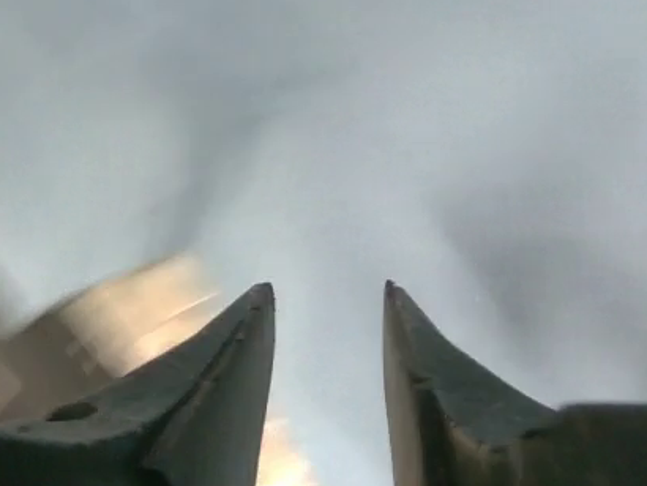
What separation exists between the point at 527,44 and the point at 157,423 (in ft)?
0.616

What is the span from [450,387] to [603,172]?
164 millimetres

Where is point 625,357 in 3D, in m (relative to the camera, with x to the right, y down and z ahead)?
(0.118, 0.045, 0.238)

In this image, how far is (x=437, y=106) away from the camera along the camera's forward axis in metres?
0.225

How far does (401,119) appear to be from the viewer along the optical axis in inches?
9.06

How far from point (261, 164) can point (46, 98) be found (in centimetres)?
9.8

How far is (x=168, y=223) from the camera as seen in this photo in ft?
0.881

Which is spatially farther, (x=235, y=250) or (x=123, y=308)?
(x=123, y=308)

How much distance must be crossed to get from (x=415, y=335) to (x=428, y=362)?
0.041 feet

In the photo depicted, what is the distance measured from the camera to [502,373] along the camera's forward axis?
0.253m

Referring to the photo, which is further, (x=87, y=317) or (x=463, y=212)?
(x=87, y=317)

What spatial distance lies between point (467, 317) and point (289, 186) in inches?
3.51

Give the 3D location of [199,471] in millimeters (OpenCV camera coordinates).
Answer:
(-18, 33, 93)

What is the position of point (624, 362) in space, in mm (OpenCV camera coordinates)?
(118, 47, 239)

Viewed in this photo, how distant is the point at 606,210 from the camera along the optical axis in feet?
0.729

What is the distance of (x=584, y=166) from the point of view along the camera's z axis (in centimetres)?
21.9

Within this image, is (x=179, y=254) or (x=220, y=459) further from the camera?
(x=179, y=254)

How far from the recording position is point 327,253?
10.05 inches

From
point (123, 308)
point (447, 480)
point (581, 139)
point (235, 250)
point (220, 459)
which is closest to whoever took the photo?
point (447, 480)

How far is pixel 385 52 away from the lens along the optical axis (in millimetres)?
224

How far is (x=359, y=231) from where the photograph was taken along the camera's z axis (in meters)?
0.249

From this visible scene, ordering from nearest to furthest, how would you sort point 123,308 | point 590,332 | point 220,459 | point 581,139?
point 220,459 < point 581,139 < point 590,332 < point 123,308

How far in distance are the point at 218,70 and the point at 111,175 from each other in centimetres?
6.8
